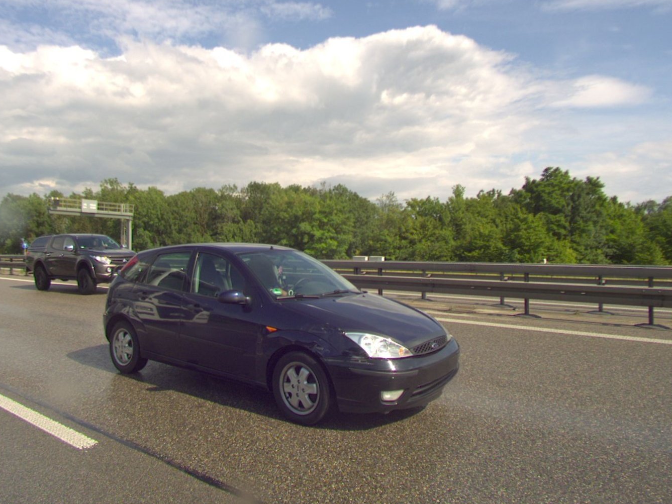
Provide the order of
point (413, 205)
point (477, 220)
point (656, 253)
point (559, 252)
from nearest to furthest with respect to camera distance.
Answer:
point (656, 253) → point (559, 252) → point (477, 220) → point (413, 205)

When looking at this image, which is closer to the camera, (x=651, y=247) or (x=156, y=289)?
(x=156, y=289)

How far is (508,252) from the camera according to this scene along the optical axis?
47.6m

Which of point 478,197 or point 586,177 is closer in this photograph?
point 586,177

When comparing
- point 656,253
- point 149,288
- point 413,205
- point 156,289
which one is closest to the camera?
point 149,288

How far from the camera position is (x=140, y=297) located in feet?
17.3

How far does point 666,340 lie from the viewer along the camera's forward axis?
7.92 m

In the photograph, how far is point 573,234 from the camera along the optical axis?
55.1 metres

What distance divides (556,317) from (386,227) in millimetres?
46852

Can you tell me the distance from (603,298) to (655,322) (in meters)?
0.85

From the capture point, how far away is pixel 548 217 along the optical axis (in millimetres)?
54810

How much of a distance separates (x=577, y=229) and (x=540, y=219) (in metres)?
3.64

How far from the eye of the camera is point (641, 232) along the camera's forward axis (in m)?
59.9

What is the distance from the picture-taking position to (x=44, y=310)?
36.2ft

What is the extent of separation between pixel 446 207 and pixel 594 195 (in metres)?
15.2

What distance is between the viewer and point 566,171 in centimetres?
5918

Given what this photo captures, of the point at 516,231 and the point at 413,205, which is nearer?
the point at 516,231

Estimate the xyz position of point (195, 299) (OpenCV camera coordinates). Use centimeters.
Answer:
(-133, 44, 462)

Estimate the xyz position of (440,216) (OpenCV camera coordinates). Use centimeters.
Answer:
(1239, -428, 6276)

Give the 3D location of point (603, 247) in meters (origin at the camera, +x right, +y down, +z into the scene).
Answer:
(27.15, -0.46, 55.12)

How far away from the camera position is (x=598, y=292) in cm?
955

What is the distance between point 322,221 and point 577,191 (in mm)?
27158

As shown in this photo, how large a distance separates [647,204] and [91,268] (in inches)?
3141
